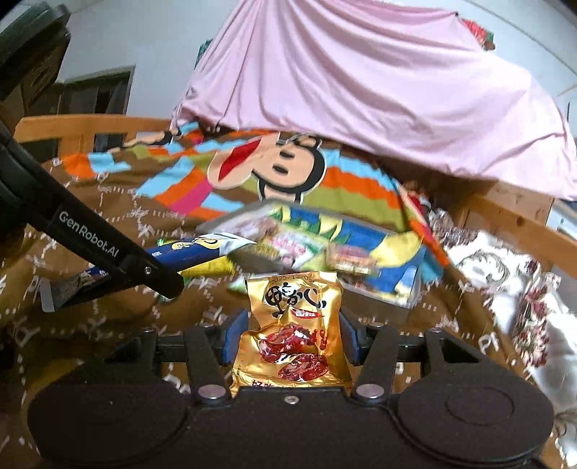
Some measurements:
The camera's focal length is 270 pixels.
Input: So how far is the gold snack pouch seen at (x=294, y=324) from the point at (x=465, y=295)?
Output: around 290mm
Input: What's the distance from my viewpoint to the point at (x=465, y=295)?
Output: around 305mm
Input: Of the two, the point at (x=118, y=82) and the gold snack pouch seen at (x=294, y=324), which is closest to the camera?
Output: the gold snack pouch seen at (x=294, y=324)
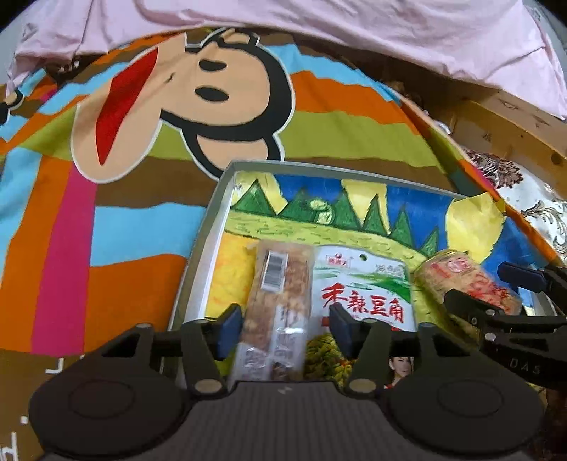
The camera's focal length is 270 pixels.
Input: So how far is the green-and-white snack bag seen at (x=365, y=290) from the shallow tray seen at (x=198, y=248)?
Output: around 128mm
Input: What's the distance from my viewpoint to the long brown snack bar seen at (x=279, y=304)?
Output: around 156mm
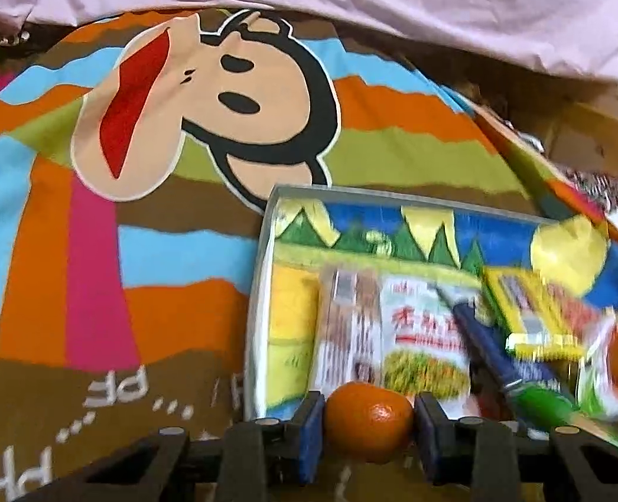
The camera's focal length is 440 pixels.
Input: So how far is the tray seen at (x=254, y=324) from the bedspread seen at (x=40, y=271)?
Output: around 137mm
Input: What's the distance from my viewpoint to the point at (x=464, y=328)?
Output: around 279mm
